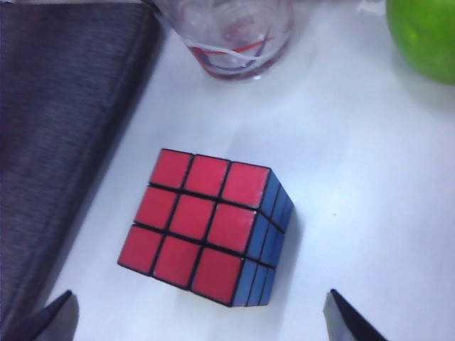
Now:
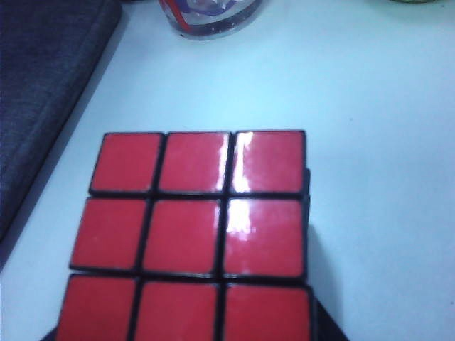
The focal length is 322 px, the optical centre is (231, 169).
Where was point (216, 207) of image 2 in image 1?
moved
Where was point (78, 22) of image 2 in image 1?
[116, 55]
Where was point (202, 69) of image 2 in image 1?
[222, 122]
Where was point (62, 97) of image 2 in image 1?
[102, 141]
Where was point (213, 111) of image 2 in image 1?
hidden
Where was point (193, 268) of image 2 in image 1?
moved
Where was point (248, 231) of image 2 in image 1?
moved
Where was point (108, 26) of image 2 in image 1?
[143, 57]
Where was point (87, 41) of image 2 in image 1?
[123, 79]
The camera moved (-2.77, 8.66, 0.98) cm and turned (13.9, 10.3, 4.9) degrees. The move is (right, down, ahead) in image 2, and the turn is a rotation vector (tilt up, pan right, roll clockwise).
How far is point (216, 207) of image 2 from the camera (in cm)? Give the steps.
Match in image 1: it moved, so can't triangulate
Estimated depth ≈ 8.1 cm
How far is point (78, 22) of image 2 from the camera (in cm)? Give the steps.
Match in image 1: (116, 55)
Lens distortion: small
Corrected for the turn = (116, 55) rotated by (-13.9, -10.3, -4.9) degrees = (47, 144)
Shift in y = 144 - 22 = 122 px
Pixels from centre = 144 - 169 = -25 px
Depth = (focal length · move down - pixels from centre · move ahead) / shift = (322 · 8.66 - (-25) · 0.98) / 122 = (2788.52 - (-24.5)) / 122 = 2813.02 / 122 = 23.1 cm
